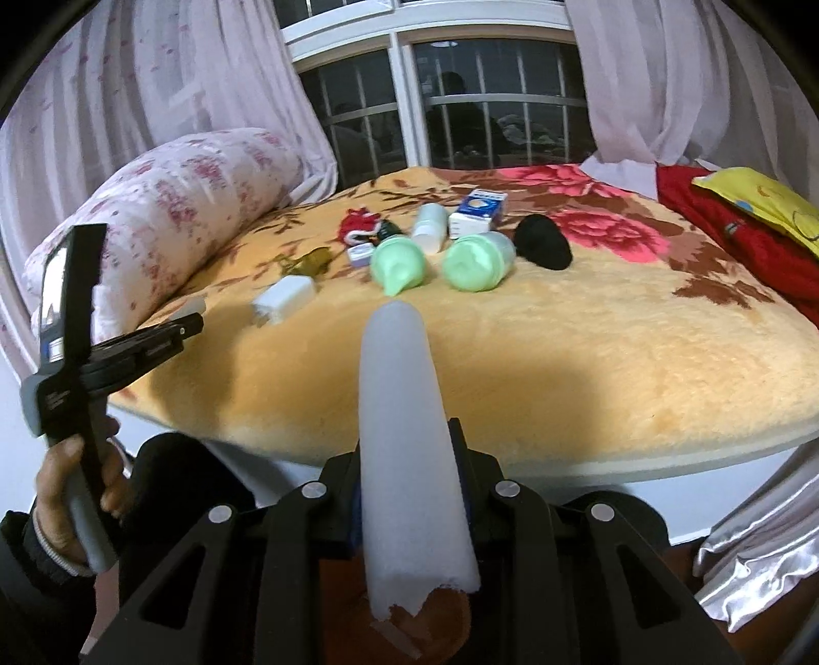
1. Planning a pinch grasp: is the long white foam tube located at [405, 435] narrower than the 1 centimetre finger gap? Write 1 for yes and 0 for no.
0
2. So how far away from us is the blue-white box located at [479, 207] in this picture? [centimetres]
38.0
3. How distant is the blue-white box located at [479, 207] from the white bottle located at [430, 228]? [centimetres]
8.4
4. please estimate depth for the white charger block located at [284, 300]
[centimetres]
25.4
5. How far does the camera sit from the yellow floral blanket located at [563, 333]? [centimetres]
17.8
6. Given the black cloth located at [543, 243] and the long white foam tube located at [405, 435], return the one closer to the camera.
long white foam tube
